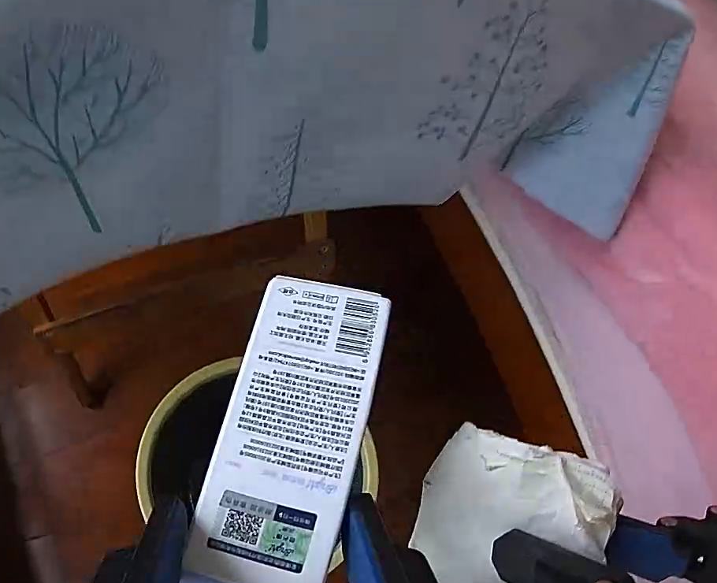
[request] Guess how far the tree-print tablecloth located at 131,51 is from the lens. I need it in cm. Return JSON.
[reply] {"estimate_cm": 14.6}
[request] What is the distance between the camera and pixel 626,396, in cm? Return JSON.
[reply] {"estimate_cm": 43.3}
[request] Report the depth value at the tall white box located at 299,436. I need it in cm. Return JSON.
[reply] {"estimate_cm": 11.4}
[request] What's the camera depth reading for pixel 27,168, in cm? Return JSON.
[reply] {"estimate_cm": 16.2}
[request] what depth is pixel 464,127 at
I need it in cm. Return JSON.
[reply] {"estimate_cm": 27.9}
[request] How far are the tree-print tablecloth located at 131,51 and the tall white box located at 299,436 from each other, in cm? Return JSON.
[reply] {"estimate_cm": 14.3}
